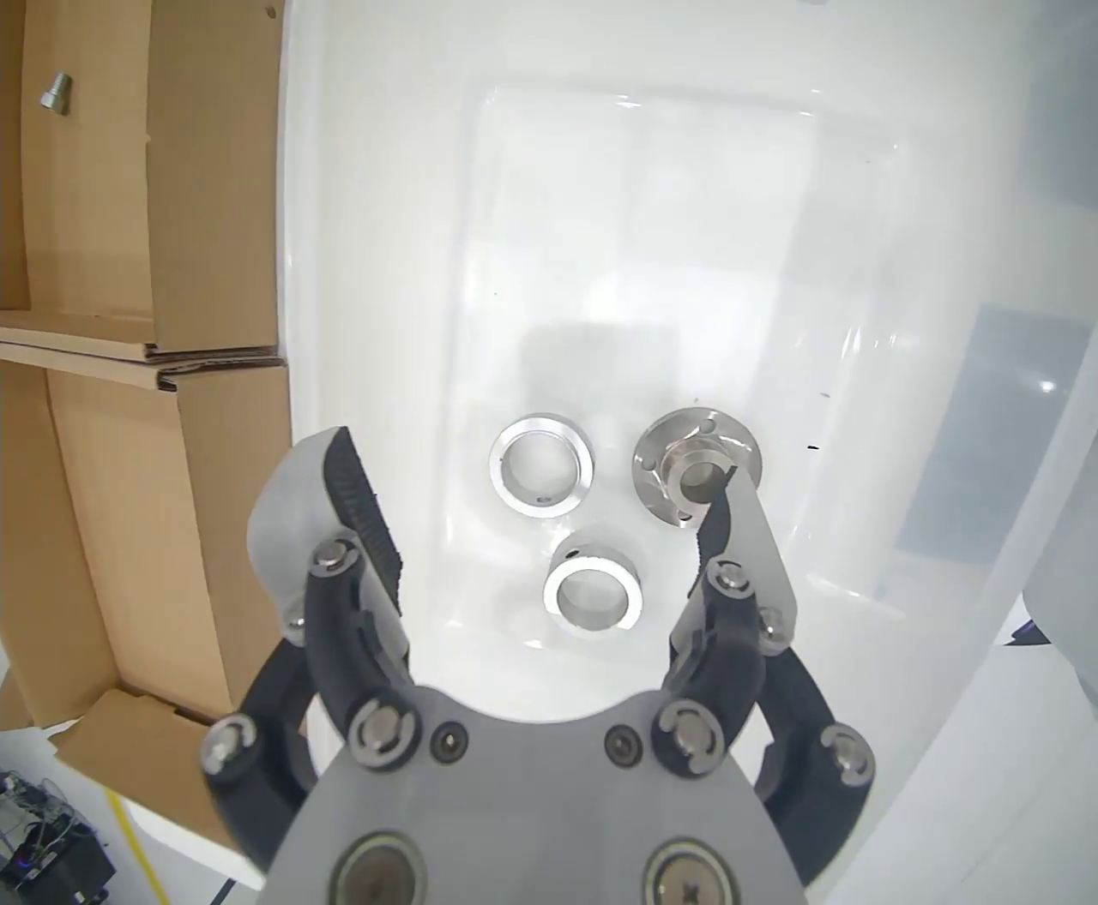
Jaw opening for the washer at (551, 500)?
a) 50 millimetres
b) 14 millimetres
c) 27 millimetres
a)
